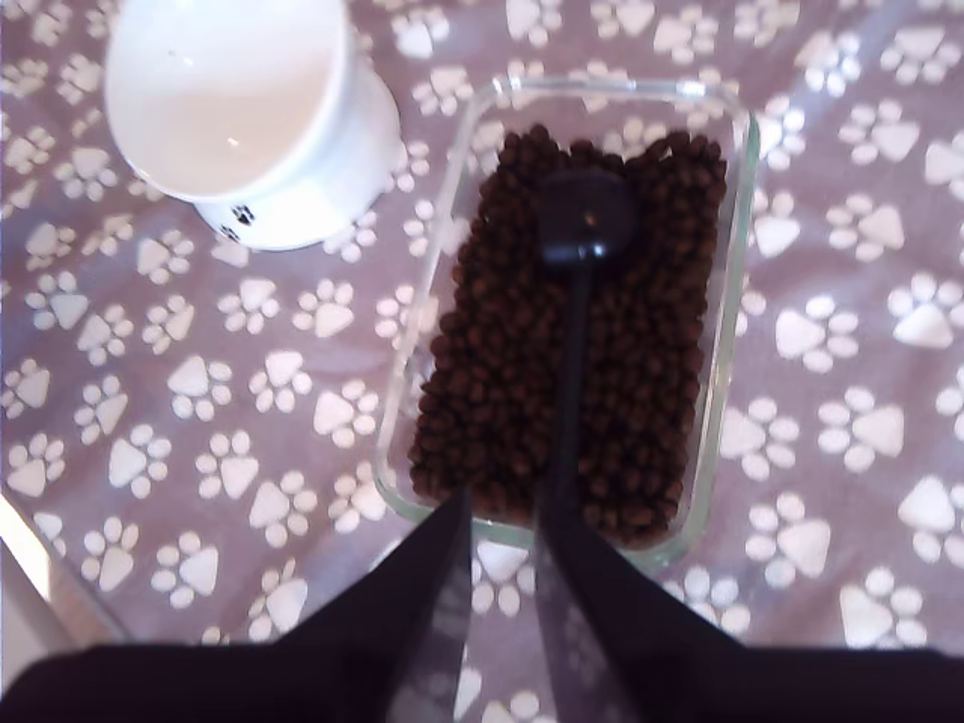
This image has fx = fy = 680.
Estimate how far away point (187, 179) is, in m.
0.313
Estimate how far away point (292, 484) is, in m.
0.314
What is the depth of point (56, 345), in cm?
36.5
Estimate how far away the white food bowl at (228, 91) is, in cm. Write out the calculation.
True size ≈ 13.6 cm
Edge pixels: (110, 125), (398, 125)
Apparent size = 398 - 110 = 288 px
Depth = focal length × true size / apparent size = 680 × 13.6 / 288 = 32.1 cm
